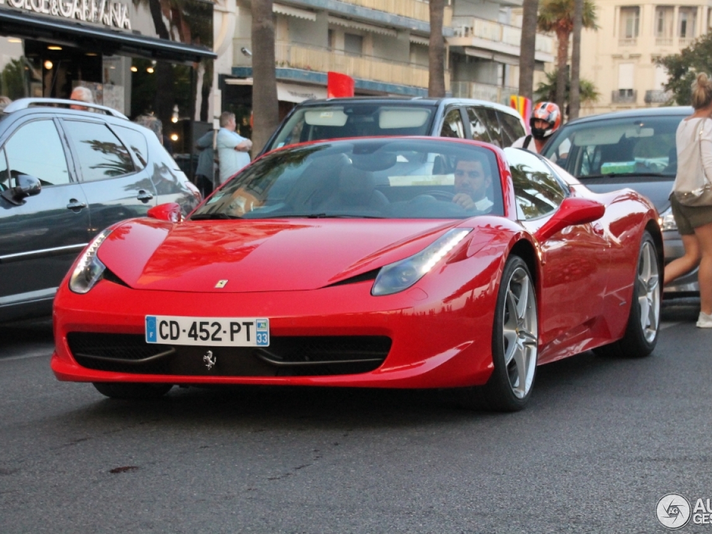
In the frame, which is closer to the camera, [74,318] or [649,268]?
[74,318]

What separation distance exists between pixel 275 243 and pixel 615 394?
195 cm

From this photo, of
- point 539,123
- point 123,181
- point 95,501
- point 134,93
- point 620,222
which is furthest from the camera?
point 134,93

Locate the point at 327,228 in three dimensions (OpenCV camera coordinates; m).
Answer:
(-0.12, -0.17, 5.68)

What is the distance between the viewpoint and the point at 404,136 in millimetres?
6627

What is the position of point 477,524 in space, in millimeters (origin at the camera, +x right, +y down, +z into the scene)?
(349, 740, 3741)

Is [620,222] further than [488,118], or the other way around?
[488,118]

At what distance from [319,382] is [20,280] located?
12.2 ft

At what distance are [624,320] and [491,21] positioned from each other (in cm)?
5566

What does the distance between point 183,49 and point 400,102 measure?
43.3 feet

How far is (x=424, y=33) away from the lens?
183 ft

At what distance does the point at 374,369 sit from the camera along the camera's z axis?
16.8ft

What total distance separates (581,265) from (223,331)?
2.28 meters

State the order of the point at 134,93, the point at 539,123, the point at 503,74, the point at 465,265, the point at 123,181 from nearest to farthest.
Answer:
1. the point at 465,265
2. the point at 123,181
3. the point at 539,123
4. the point at 134,93
5. the point at 503,74

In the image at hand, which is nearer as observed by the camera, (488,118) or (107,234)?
(107,234)

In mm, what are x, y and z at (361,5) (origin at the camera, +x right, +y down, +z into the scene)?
(190, -9923, 49378)

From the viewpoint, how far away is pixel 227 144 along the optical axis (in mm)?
16411

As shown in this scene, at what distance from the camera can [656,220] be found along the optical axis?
26.6 feet

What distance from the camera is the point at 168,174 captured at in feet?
33.0

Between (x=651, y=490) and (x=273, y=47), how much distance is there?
1401cm

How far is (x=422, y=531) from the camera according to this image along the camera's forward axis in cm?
365

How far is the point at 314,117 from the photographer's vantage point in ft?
39.1

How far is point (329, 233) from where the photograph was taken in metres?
5.59
